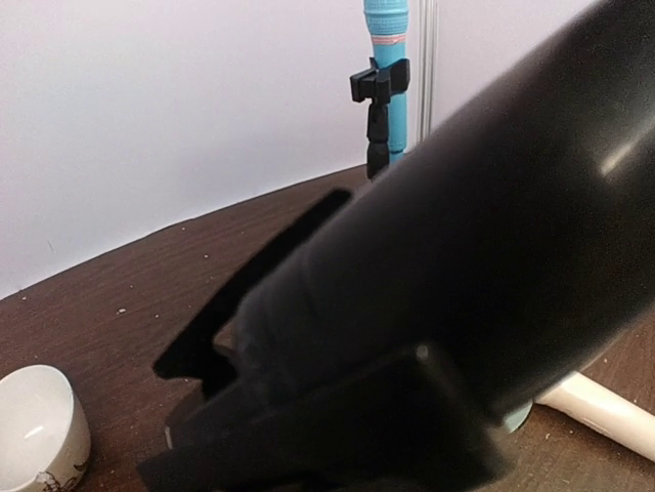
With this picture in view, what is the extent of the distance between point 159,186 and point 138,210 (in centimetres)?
5.4

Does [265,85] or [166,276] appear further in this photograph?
[265,85]

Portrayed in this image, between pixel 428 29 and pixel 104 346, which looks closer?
pixel 104 346

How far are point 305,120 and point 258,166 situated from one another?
0.133 metres

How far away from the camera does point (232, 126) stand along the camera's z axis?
0.561 meters

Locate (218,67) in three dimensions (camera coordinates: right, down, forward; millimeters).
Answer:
(-197, -317, 497)

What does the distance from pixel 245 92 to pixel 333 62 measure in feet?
0.663

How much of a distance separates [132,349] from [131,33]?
453 mm

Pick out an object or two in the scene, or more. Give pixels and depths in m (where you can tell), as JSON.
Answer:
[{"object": "black microphone", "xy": [491, 236]}, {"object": "light blue microphone", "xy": [387, 41], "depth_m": 0.293}]

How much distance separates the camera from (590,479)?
17.4 cm

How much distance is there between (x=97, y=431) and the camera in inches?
8.79

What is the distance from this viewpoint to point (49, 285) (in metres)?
0.400

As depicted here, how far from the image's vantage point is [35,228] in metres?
0.400

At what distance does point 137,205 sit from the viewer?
50.8cm

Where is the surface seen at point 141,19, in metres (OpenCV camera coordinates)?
(-0.298, -0.361, 0.384)

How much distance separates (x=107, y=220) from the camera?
0.482 meters

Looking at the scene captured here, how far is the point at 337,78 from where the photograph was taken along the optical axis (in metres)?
0.647

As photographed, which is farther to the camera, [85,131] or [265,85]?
[265,85]
